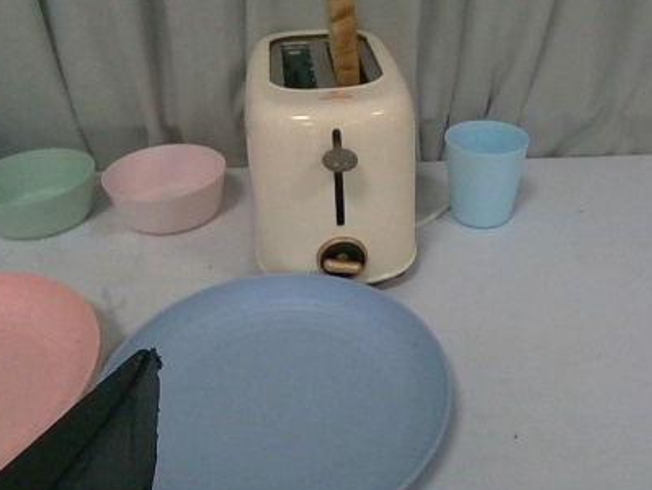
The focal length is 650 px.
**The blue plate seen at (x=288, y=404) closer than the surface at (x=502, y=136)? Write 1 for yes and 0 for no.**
1

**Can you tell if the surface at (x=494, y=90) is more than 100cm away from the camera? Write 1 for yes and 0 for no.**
0

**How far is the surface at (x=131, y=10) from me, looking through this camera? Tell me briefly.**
The z-distance from the camera to the surface at (x=131, y=10) is 59.9cm.

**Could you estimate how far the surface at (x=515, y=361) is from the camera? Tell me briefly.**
Relative to the camera, the surface at (x=515, y=361) sits at a depth of 46.9cm.

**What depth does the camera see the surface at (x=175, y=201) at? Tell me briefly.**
Looking through the camera, the surface at (x=175, y=201) is about 60.7cm away.

